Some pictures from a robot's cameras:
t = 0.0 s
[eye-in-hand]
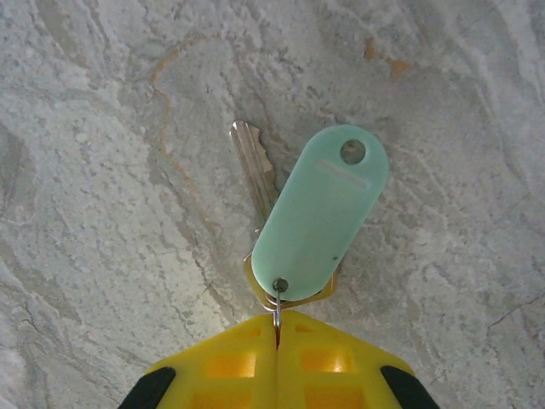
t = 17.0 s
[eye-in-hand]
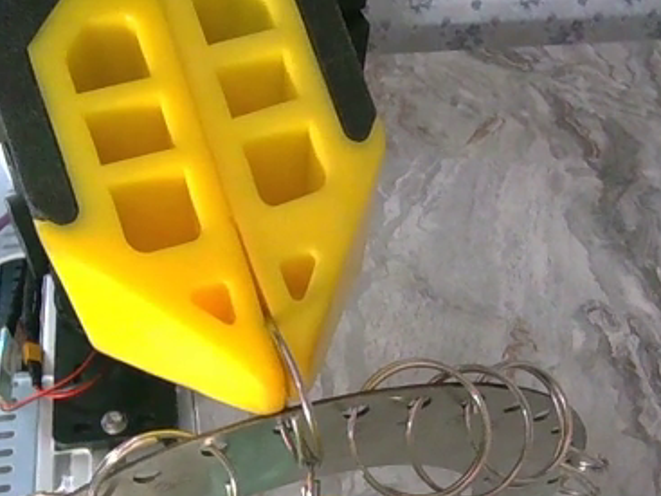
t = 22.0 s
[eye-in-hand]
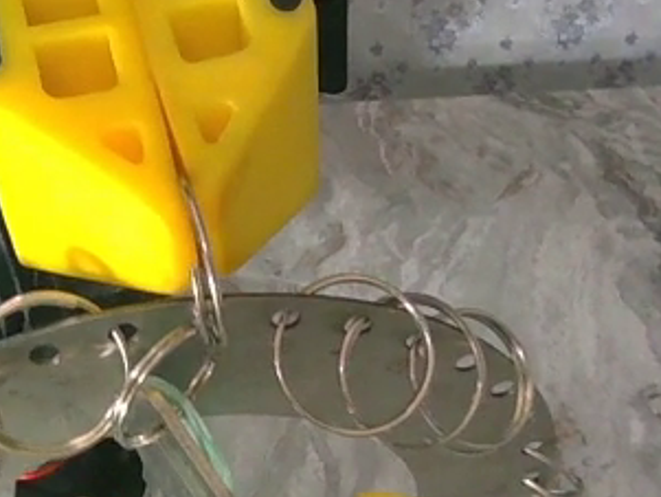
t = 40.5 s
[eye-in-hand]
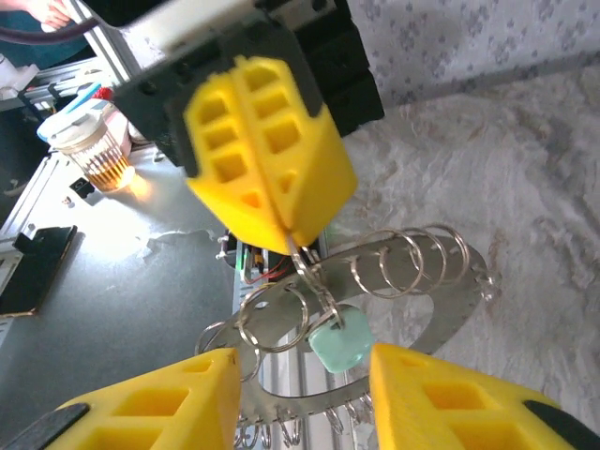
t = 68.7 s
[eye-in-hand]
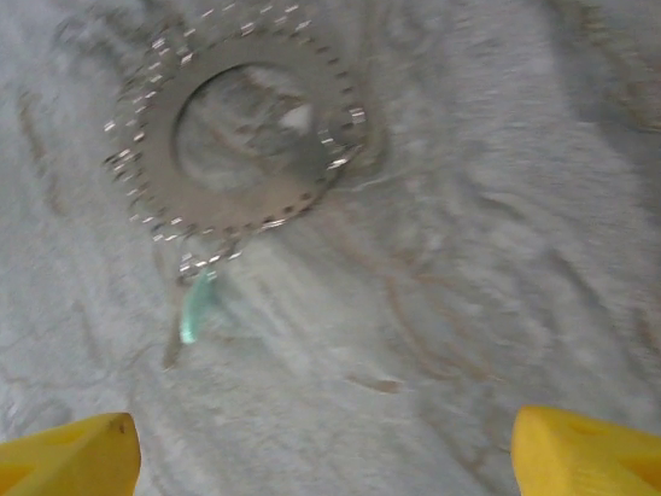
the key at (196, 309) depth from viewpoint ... 9.7 in
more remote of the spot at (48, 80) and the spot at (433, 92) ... The spot at (48, 80)
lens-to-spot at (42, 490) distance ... 2.5 in
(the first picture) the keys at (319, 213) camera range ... 3.3 in
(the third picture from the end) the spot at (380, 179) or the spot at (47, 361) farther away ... The spot at (380, 179)
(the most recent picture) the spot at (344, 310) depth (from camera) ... 8.9 in
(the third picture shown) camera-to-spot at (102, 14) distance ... 4.6 in
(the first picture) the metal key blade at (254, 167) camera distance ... 3.4 in
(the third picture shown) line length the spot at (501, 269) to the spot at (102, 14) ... 19.0 in
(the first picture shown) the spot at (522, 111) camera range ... 3.0 in
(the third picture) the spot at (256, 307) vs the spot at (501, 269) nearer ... The spot at (256, 307)
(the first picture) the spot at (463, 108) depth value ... 3.0 in
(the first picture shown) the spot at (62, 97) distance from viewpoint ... 3.3 in
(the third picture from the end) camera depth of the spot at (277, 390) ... 4.7 in
